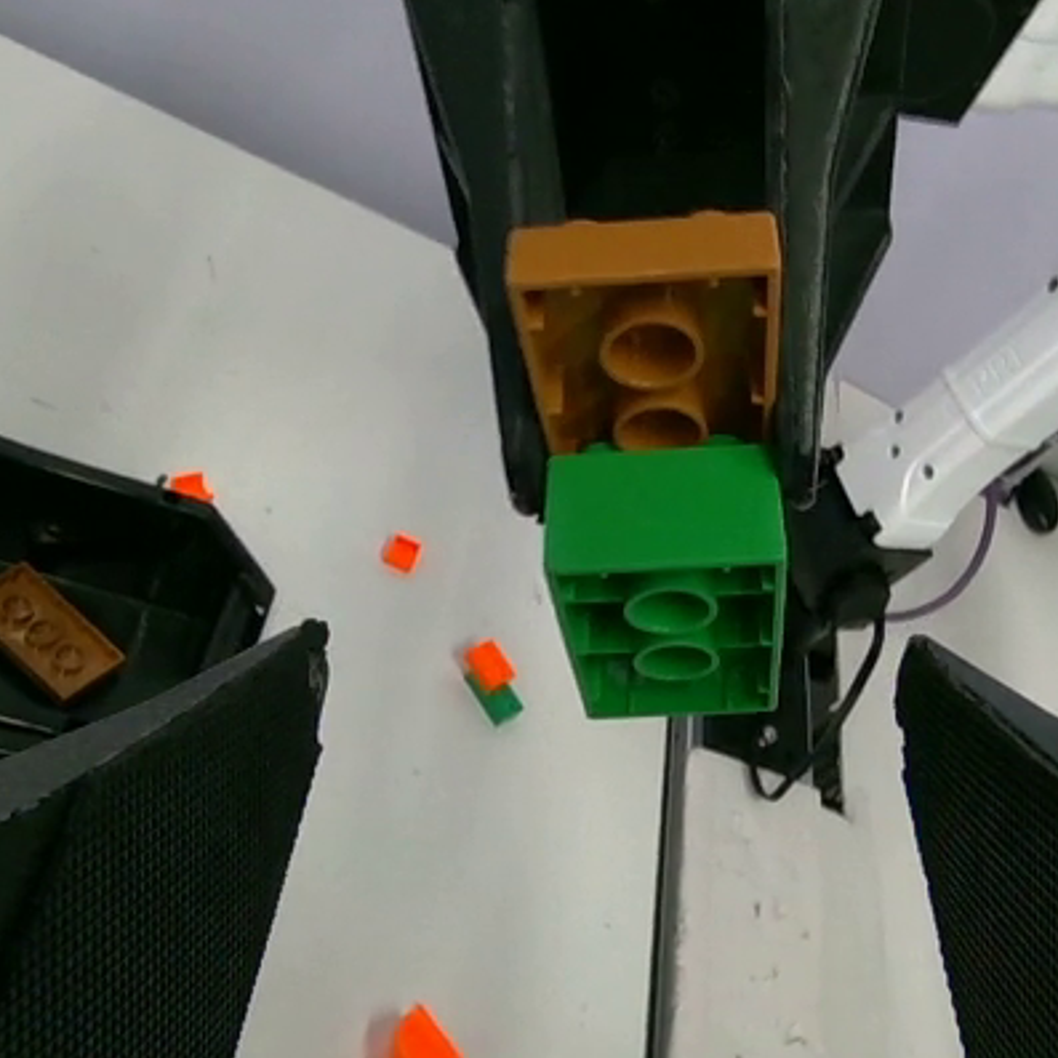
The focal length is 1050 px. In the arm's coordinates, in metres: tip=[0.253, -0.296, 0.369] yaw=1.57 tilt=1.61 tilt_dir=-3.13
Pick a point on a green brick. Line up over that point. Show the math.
Green brick: pixel (664, 584)
Going straight down, the gripper lands at: (605, 650)
Error right in the image: about 0.001 m
Error up in the image: about 0.000 m
Image right, in the arm's axes = (cos(yaw), sin(yaw)) = (cos(1.57), sin(1.57)) = (0.001, 1.000)
Image up, in the arm's axes = (-sin(yaw), cos(yaw)) = (-1.000, 0.001)
Move = error right * image right + error up * image up = 0.001 * (0.001, 1.000) + 0.000 * (-1.000, 0.001) = (0.000, 0.001) m
Goal = tip + move = (0.253, -0.296) + (0.000, 0.001) = (0.253, -0.295) m
Distance to move = sqrt(0.000^2 + 0.001^2) = 0.001 m
Lined up to begin with (within 0.02 m)? 0.001 < 0.02, so yes
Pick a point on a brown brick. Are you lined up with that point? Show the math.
Brown brick: pixel (643, 342)
Going straight down, the gripper lands at: (605, 650)
Error right in the image: about -0.012 m, after correcting for the viewing angle (in raw pixels, the point is right of the landing spot)
Error up in the image: about 0.022 m
Image right, in the arm's axes = (cos(yaw), sin(yaw)) = (cos(1.57), sin(1.57)) = (0.001, 1.000)
Image up, in the arm's axes = (-sin(yaw), cos(yaw)) = (-1.000, 0.001)
Move = error right * image right + error up * image up = -0.012 * (0.001, 1.000) + 0.022 * (-1.000, 0.001) = (-0.022, -0.012) m
Goal = tip + move = (0.253, -0.296) + (-0.022, -0.012) = (0.231, -0.308) m
Distance to move = sqrt((-0.022)^2 + (-0.012)^2) = 0.025 m
Lined up (within 0.02 m)? 0.025 >= 0.02, so no
